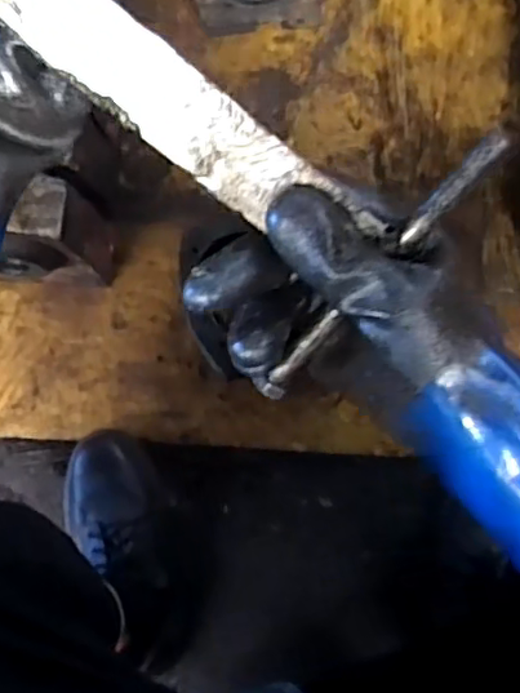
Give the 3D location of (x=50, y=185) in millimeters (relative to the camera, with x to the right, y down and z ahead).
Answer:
(-205, -156, 730)

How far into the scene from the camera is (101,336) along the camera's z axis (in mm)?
892

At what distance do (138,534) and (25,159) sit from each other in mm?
508

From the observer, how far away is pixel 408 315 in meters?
0.29

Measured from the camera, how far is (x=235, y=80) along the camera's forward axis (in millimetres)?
930

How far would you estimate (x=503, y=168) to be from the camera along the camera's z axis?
875 mm

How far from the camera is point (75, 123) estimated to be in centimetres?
36.9

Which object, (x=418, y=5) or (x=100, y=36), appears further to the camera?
(x=418, y=5)

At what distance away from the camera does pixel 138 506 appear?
788 mm

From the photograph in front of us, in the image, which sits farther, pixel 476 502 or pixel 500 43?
pixel 500 43

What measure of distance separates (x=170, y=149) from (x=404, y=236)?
104 millimetres

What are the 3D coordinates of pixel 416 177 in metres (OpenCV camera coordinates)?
(0.190, -0.203, 0.899)

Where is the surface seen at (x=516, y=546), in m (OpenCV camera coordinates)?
(0.112, 0.087, 0.309)

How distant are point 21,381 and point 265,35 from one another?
52.4 cm

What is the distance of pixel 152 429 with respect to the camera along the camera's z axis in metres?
0.86

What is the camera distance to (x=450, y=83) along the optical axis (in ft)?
3.01

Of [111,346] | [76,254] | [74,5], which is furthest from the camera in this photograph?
[111,346]

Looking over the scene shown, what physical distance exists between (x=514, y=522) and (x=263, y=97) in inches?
28.91

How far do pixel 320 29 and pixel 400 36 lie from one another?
0.10 meters

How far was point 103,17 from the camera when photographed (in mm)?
289

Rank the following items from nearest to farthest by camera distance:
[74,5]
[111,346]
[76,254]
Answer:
[74,5] → [76,254] → [111,346]

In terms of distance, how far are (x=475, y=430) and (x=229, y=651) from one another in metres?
0.60

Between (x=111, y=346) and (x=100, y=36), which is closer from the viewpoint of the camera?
(x=100, y=36)
